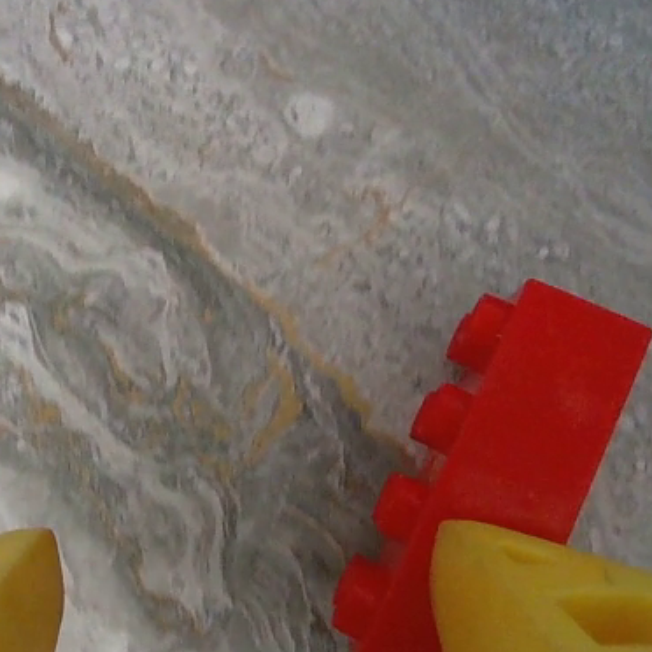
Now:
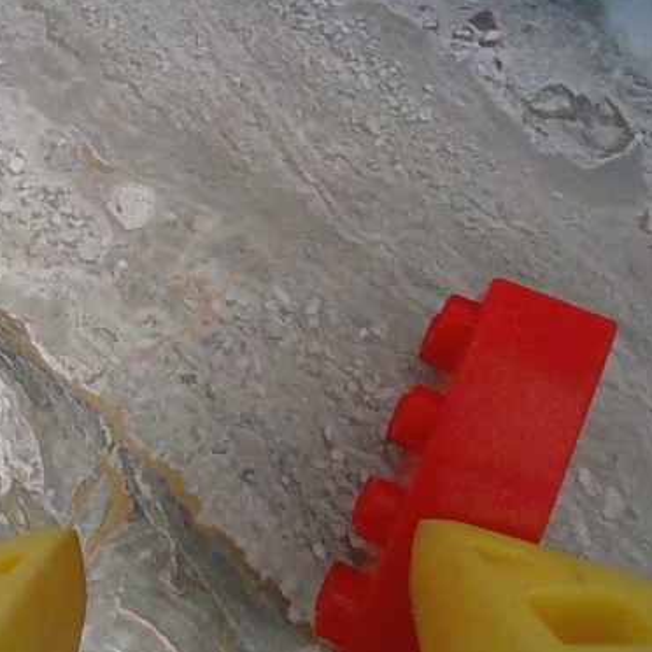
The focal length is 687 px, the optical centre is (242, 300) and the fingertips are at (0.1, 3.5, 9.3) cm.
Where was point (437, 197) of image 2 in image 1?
[624, 123]
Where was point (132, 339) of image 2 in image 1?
[306, 244]
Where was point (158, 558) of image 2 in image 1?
[326, 459]
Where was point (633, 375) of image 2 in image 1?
out of view
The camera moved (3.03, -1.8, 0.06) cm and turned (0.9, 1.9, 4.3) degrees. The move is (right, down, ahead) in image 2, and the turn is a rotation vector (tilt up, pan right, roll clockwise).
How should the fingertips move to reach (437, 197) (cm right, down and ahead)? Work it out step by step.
Match in image 1: (624, 123)
Lens distortion: small
Corrected for the turn = (624, 123) rotated by (-0.9, -1.9, -4.3) degrees = (580, 111)
Parallax in x = 580 - 437 = 143 px
Pixels from centre = 580 - 242 = 338 px
Depth = (focal length * move right - pixels from centre * move ahead) / parallax = (687 * 3.03 - 338 * 0.06) / 143 = (2081.61 - 20.28) / 143 = 2061.33 / 143 = 14.4 cm
Right of the camera = (x - centre x) * depth / focal length = (437 - 242) * 14.4 / 687 = 4.1 cm
Down from the camera = (y - centre y) * depth / focal length = (197 - 300) * 14.4 / 687 = -2.2 cm
Offset = (right, down, depth) - fingertips = (4.1, -2.2, 14.4) - (0.1, 3.5, 9.3) = (4.0, -5.7, 5.1) cm
Is that point where the fingertips would close? no
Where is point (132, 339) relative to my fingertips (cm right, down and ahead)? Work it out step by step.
Match in image 1: (306, 244)
Lens distortion: small
Corrected for the turn = (306, 244) rotated by (-0.9, -1.9, -4.3) degrees = (279, 251)
Parallax in x = 279 - 132 = 147 px
Pixels from centre = 279 - 242 = 37 px
Depth = (focal length * move right - pixels from centre * move ahead) / parallax = (687 * 3.03 - 37 * 0.06) / 147 = (2081.61 - 2.22) / 147 = 2079.39 / 147 = 14.1 cm
Right of the camera = (x - centre x) * depth / focal length = (132 - 242) * 14.1 / 687 = -2.3 cm
Down from the camera = (y - centre y) * depth / focal length = (339 - 300) * 14.1 / 687 = 0.8 cm
Offset = (right, down, depth) - fingertips = (-2.3, 0.8, 14.1) - (0.1, 3.5, 9.3) = (-2.4, -2.7, 4.8) cm
Is that point where the fingertips would close? no
